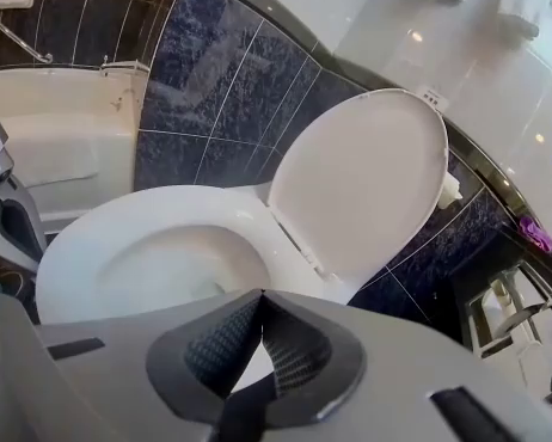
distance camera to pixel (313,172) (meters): 0.44
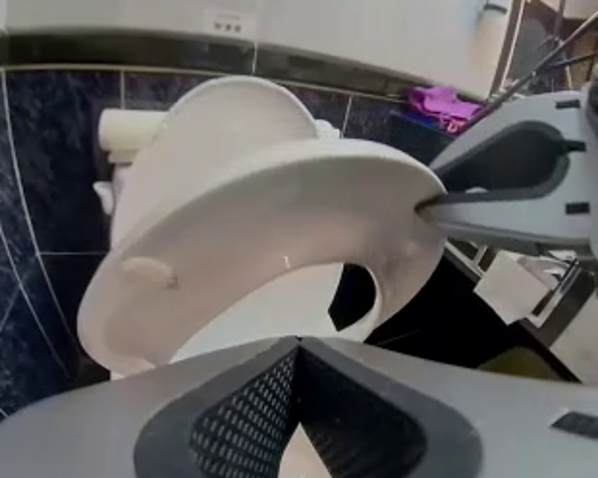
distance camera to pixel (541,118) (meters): 0.13
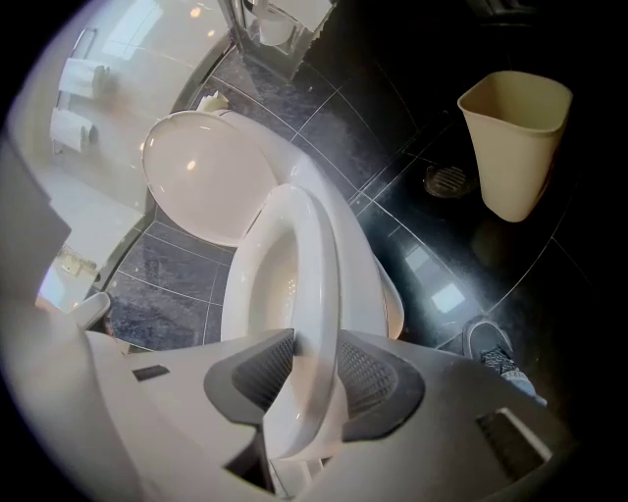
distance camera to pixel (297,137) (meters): 0.49
